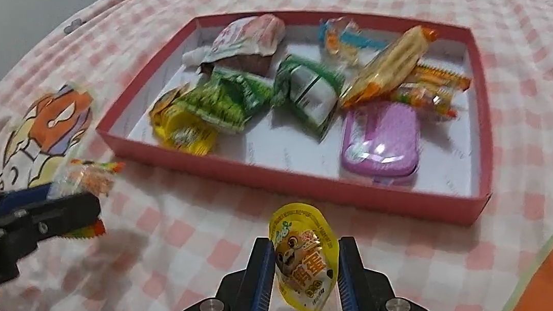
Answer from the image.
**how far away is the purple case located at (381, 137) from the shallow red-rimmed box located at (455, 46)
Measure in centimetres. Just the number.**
14

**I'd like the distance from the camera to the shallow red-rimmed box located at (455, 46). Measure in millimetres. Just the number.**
243

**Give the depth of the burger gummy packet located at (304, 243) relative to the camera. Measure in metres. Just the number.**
0.11

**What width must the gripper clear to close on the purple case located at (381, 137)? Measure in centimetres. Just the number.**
5

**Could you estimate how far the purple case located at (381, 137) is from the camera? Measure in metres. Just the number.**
0.19

